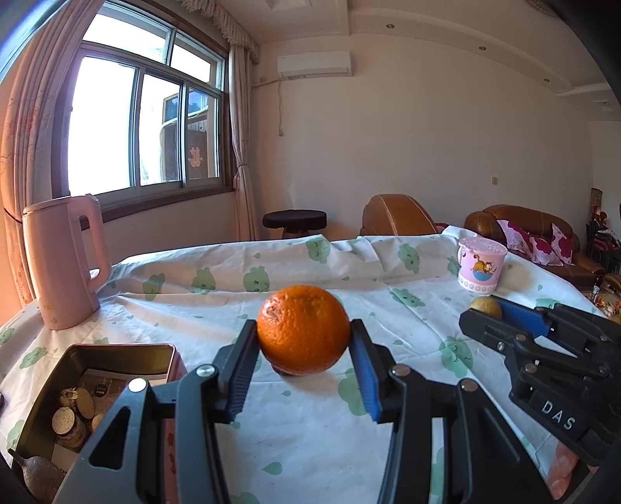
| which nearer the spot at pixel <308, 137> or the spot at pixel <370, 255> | the spot at pixel <370, 255> |
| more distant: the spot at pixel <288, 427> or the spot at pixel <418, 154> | the spot at pixel <418, 154> |
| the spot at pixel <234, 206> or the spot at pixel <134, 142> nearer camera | the spot at pixel <134, 142> |
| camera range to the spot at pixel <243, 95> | 6.2 feet |
